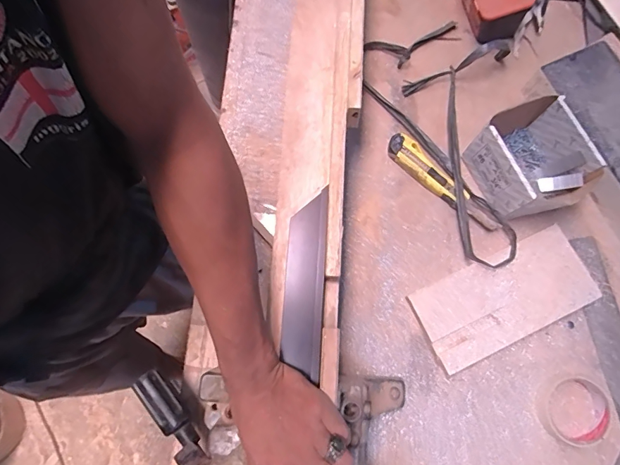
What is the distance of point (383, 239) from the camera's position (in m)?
0.59

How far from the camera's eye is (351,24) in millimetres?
537

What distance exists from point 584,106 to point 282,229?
0.47 metres

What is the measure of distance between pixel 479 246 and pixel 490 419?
0.769 ft

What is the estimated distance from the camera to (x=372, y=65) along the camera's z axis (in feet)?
2.12

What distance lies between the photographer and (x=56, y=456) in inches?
46.76

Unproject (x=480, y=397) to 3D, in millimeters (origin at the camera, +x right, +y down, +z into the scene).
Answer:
(228, 220, 532)

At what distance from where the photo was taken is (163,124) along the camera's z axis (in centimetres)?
29.7

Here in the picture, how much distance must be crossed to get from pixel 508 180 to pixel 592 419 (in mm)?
335

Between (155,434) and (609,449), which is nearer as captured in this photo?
(609,449)

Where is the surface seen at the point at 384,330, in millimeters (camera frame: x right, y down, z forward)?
(102, 134, 551)

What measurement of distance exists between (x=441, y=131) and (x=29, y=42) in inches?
21.10

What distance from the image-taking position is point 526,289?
1.802 ft

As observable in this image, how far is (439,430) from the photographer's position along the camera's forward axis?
1.705 feet

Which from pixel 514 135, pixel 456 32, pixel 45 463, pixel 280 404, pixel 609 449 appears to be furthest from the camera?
pixel 45 463

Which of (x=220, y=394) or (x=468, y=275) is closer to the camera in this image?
(x=220, y=394)

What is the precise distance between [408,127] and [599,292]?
356 millimetres

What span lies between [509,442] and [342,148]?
0.44m

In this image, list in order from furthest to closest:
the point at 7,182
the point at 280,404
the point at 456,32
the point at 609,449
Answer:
1. the point at 456,32
2. the point at 609,449
3. the point at 280,404
4. the point at 7,182

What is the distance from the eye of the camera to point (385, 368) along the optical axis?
21.31 inches

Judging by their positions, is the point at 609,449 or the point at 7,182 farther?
the point at 609,449

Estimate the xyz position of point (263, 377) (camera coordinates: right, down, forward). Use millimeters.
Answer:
(-46, 145, 400)

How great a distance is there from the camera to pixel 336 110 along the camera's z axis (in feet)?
1.70
